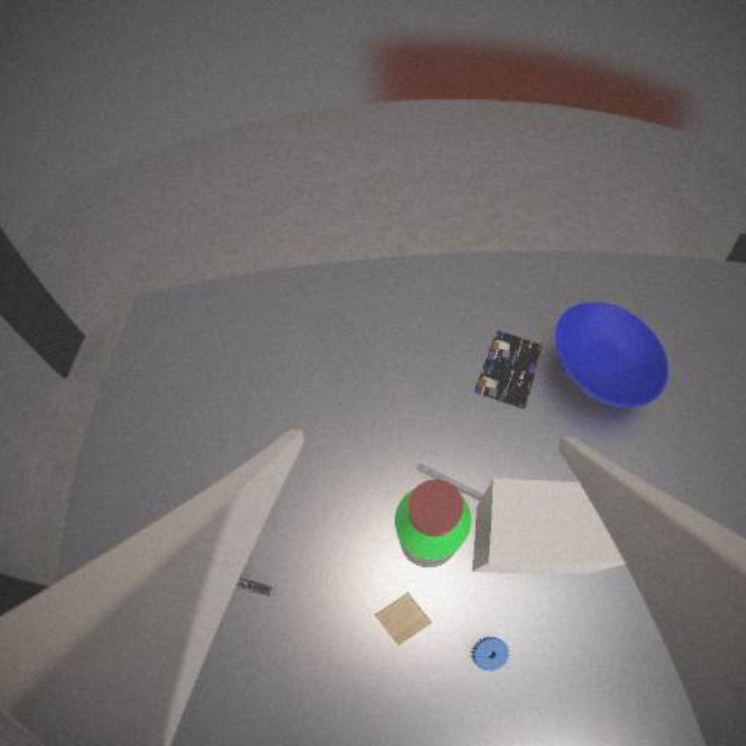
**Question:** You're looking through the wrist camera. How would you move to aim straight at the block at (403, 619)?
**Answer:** left 9 millimetres and down 172 millimetres

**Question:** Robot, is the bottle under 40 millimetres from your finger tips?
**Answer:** nope

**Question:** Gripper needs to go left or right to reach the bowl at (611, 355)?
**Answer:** right

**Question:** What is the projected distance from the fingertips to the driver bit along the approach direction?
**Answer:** ~175 millimetres

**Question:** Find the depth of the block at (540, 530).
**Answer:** ~220 millimetres

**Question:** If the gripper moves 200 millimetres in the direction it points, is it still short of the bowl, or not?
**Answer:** yep

